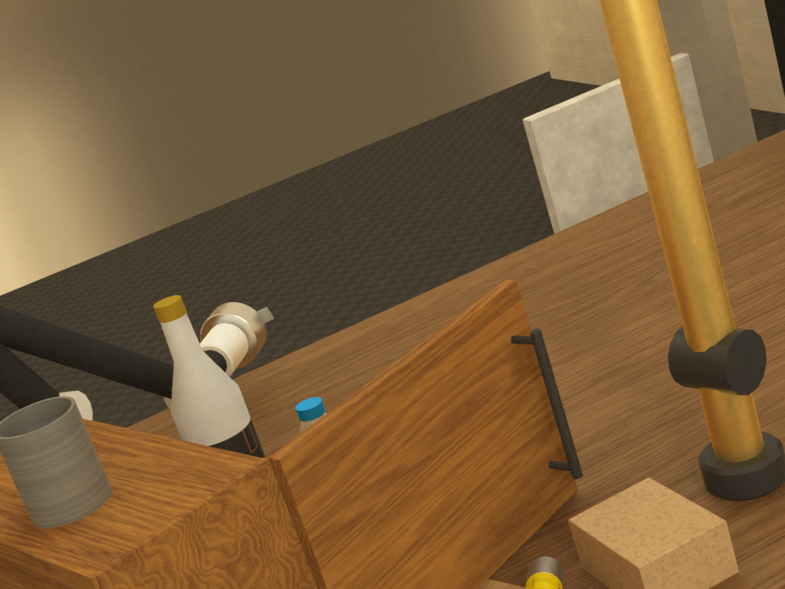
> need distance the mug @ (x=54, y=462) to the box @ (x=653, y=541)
That's roughly 0.51 m.
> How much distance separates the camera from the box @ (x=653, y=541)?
Roughly 1.17 m from the viewpoint.
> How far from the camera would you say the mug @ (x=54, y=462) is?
I'd say 1.09 m.
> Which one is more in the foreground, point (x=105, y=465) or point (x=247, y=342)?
Point (x=105, y=465), I think.
